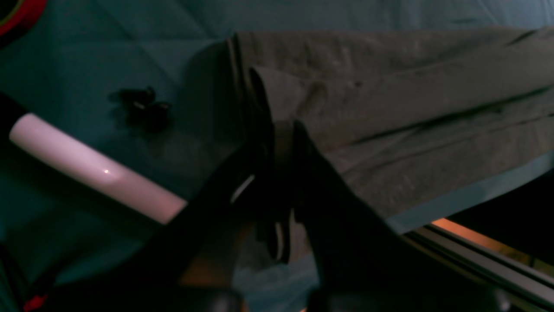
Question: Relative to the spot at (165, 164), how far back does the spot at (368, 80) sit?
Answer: Something like 0.029 m.

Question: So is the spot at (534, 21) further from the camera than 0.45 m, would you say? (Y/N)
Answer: N

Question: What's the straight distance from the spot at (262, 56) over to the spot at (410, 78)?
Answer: The distance is about 0.119 m.

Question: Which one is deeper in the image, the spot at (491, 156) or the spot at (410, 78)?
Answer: The more distant is the spot at (491, 156).

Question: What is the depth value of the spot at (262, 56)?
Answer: The depth is 0.142 m.

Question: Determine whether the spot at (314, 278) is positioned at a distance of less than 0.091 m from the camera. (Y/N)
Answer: N

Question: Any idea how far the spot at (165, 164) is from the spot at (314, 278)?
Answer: About 0.151 m apart.

